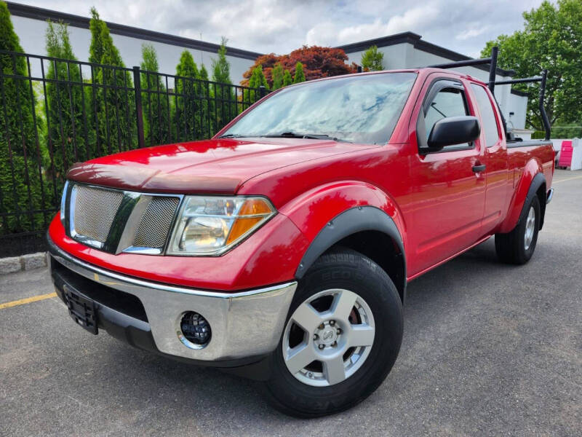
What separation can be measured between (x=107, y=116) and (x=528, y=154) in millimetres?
4942

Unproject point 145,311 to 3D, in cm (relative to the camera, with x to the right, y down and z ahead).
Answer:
(-58, 37, 163)

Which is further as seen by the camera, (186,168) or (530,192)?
(530,192)

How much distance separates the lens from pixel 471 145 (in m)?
3.01

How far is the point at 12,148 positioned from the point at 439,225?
5081 millimetres

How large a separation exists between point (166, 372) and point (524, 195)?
3506mm

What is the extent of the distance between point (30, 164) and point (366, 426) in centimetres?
521

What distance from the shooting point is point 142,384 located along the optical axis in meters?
2.20

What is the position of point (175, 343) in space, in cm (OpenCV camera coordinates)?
(-45, 49, 161)

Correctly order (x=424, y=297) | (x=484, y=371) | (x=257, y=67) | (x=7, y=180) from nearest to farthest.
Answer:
(x=484, y=371) → (x=424, y=297) → (x=7, y=180) → (x=257, y=67)

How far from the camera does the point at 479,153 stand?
10.0ft

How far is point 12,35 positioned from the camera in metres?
4.86

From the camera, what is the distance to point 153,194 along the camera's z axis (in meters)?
1.70

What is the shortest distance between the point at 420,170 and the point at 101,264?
69.6 inches

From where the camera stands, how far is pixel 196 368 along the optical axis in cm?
237

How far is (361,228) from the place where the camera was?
192cm

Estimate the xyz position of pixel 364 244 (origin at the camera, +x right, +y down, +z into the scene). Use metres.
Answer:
(0.40, 0.14, 2.22)

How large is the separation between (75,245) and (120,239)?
40 cm

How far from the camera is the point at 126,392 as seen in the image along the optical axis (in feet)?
7.00

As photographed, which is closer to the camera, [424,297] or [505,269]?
[424,297]

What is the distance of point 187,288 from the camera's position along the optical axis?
1531mm

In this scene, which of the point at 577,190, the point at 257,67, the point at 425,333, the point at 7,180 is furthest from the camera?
the point at 577,190
